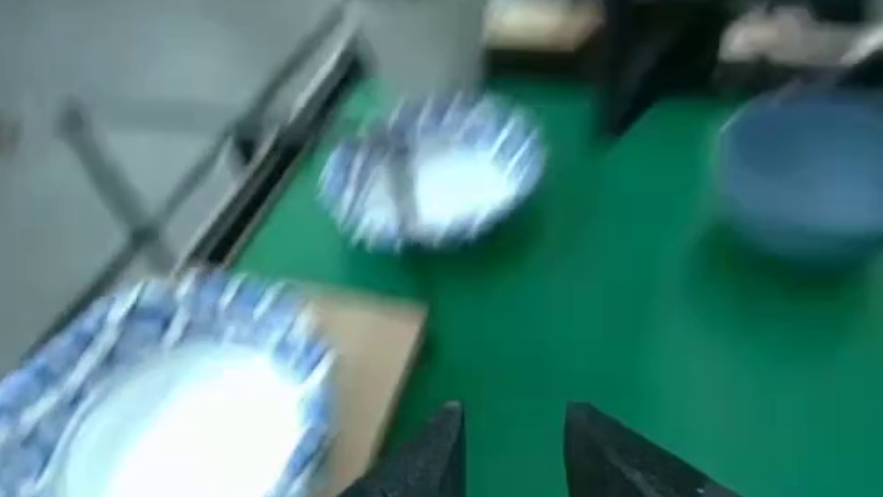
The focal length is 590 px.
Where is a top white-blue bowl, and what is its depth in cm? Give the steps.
Position in the image: (476, 152)
Edge pixels: (321, 180), (543, 164)
Apparent span = √((543 - 321)² + (180 - 164)²) = 223 px
Actual span ≈ 18.5 cm
Distance = focal length × actual span / apparent span = 590 × 18.5 / 223 = 48.9 cm
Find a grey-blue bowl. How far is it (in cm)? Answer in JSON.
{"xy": [834, 166], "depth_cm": 45.8}
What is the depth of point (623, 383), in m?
0.396
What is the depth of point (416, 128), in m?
0.550
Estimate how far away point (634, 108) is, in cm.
29.1
